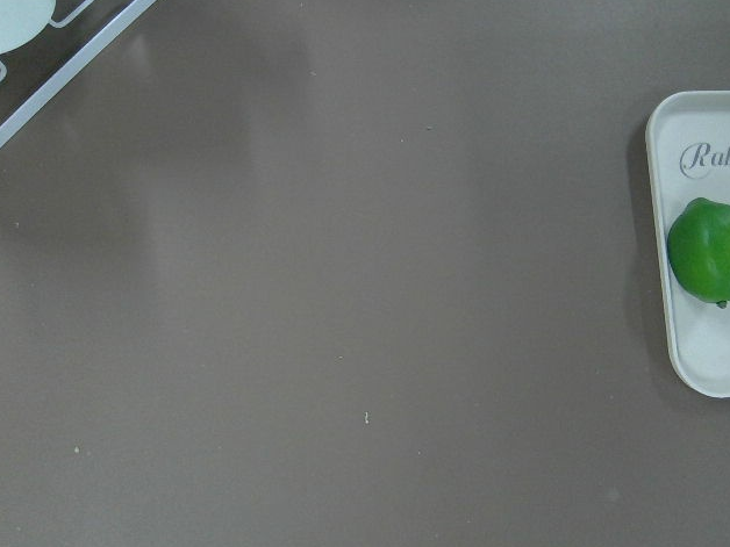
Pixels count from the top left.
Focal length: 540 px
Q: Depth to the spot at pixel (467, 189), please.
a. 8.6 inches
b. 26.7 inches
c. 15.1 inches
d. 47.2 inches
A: c
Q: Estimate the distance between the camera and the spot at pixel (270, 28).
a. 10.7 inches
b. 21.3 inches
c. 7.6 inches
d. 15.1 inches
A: d
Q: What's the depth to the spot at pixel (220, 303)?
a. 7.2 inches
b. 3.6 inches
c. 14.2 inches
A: c
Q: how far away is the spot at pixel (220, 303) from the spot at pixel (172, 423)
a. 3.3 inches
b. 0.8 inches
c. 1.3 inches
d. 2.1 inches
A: a
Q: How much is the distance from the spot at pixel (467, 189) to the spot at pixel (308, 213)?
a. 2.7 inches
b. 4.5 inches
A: b
